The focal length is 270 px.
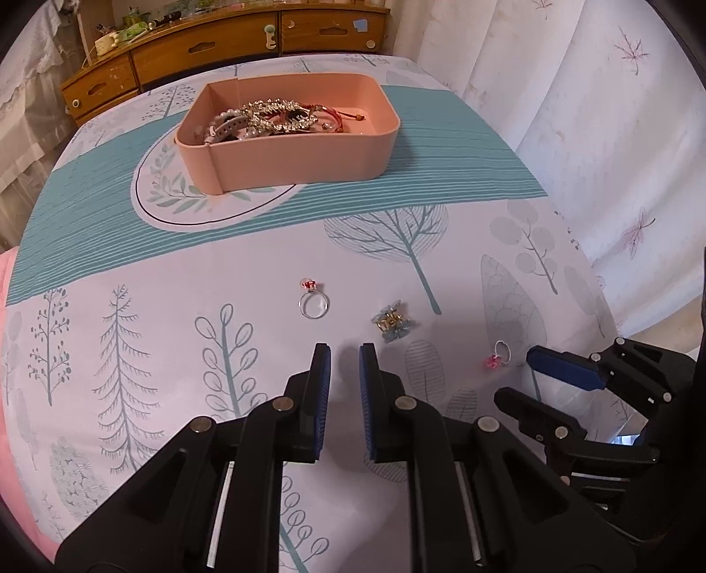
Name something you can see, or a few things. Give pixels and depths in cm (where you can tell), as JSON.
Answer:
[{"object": "red-stone ring", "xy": [313, 301]}, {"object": "blue flower clip", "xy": [392, 325], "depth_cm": 15.3}]

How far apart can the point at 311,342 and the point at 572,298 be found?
0.749 ft

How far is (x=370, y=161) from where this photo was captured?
0.193 m

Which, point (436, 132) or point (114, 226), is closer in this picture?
point (114, 226)

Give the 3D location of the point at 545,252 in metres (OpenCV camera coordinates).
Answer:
(0.184, -0.024, 0.202)

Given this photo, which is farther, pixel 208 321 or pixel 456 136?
pixel 456 136

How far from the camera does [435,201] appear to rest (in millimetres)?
209

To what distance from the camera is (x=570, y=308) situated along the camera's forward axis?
0.584 feet

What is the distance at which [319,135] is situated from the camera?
16.3 centimetres

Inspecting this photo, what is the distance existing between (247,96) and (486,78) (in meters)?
0.456

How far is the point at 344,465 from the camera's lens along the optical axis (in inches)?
4.76

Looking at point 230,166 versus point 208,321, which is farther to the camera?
point 230,166

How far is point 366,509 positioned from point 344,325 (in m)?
0.111

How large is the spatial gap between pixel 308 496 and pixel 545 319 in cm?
20.6

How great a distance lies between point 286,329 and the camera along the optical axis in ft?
0.499

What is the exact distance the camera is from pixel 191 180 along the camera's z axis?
0.613ft

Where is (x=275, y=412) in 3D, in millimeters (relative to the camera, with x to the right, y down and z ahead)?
(-22, 41, 75)

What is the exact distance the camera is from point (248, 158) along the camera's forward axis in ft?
0.553
